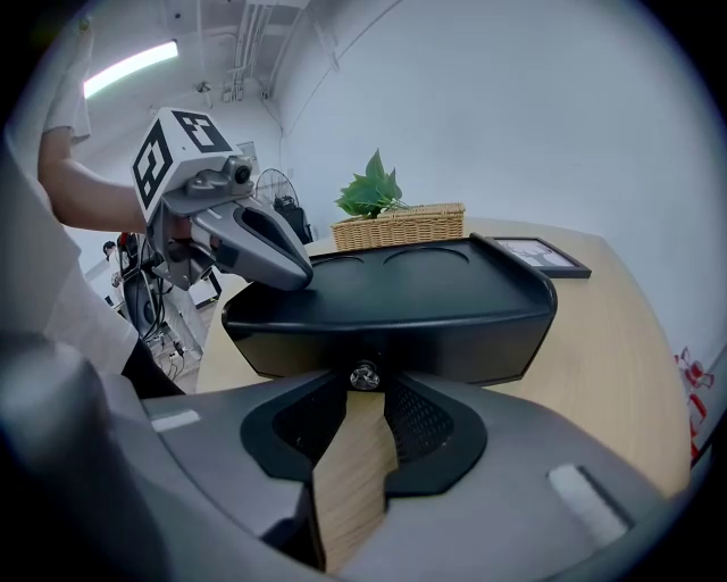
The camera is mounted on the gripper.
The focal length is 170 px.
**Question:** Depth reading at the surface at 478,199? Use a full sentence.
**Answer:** Seen from the camera, the surface at 478,199 lies at a depth of 63.6 cm.

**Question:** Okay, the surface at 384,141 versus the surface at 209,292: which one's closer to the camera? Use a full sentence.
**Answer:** Between the surface at 209,292 and the surface at 384,141, the nearer to the camera turns out to be the surface at 384,141.

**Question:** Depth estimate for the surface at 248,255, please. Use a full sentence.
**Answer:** The surface at 248,255 sits 11.0 cm from the camera.

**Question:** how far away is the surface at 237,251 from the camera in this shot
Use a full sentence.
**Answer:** The camera's distance to the surface at 237,251 comes out to 10.6 cm.

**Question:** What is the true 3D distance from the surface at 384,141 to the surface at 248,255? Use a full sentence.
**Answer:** Measured point to point, the surface at 384,141 and the surface at 248,255 are 117.1 cm apart.

